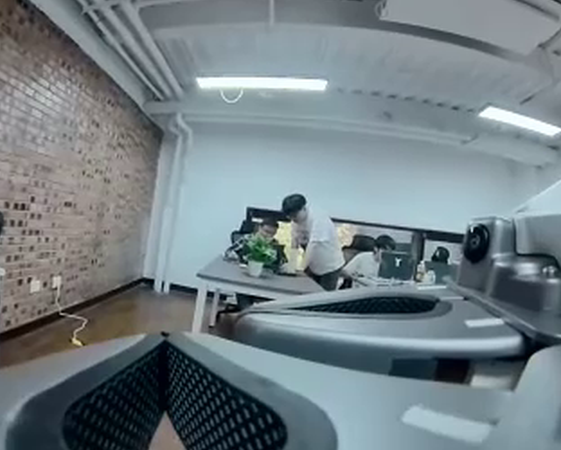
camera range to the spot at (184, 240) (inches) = 140.1
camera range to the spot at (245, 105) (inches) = 124.3
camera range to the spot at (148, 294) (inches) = 123.3
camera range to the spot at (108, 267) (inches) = 100.0
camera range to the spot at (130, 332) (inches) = 79.8
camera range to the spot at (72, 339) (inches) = 61.5
